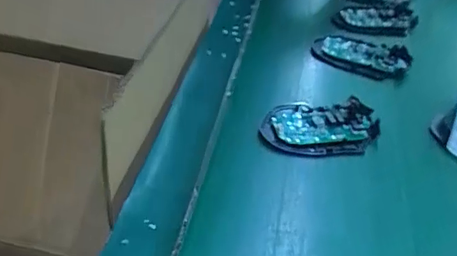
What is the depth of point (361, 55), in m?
0.56
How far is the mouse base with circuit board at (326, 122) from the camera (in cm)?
45.3
